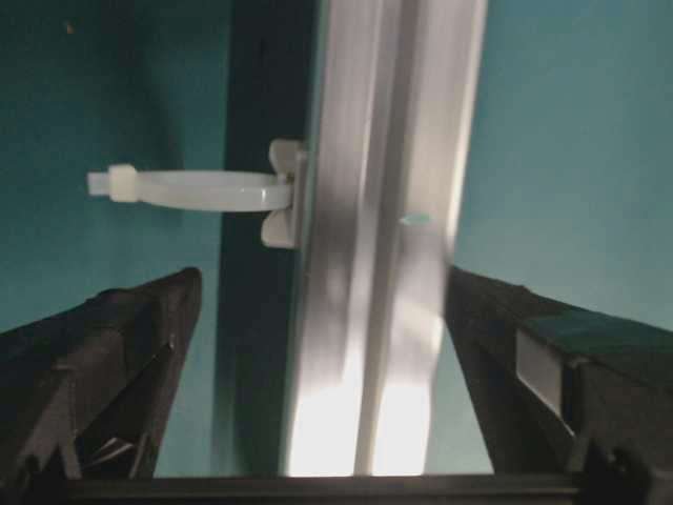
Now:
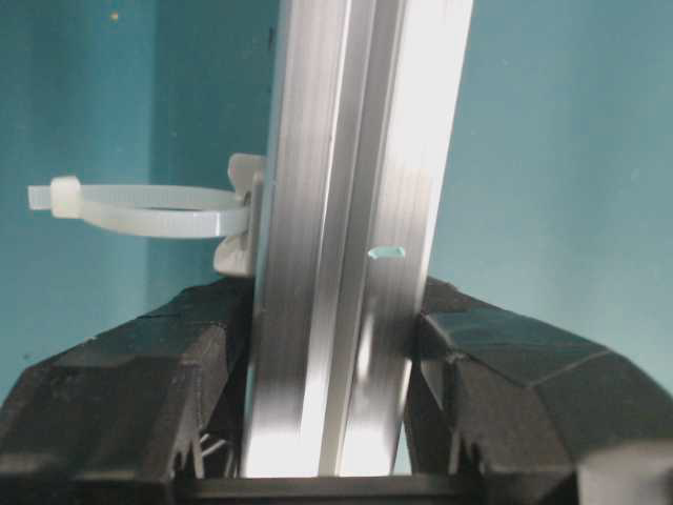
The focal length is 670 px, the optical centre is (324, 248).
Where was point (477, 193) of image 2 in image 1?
[509, 230]
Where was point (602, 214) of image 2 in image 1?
[658, 249]
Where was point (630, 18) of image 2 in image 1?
out of view
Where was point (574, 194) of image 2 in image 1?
[625, 227]
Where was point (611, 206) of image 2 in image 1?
[669, 240]
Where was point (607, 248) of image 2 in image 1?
[664, 289]
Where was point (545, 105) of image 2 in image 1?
[588, 124]
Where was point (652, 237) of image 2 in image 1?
out of view
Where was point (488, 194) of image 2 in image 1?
[521, 231]
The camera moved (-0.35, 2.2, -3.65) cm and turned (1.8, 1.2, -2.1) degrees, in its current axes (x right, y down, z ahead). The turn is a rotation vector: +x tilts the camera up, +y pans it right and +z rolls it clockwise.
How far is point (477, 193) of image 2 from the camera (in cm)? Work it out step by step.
Match in image 1: (509, 230)
Lens distortion: small
Without the rotation = (509, 230) rotated by (-1.8, -1.2, 2.1) degrees = (494, 258)
Shift in y = 258 − 193 = 65 px
Pixels from centre = 258 − 248 = 10 px
Depth = (focal length × move down − pixels from centre × move ahead) / shift = (670 × 2.2 − 10 × (-3.65)) / 65 = (1474 − (-36.5)) / 65 = 1510.5 / 65 = 23.2 cm
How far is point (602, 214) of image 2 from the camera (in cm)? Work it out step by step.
Match in image 1: (658, 249)
Lens distortion: small
Without the rotation = (658, 249) rotated by (-1.8, -1.2, 2.1) degrees = (640, 282)
Shift in y = 282 − 214 = 68 px
Pixels from centre = 282 − 248 = 34 px
Depth = (focal length × move down − pixels from centre × move ahead) / shift = (670 × 2.2 − 34 × (-3.65)) / 68 = (1474 − (-124.1)) / 68 = 1598.1 / 68 = 23.5 cm
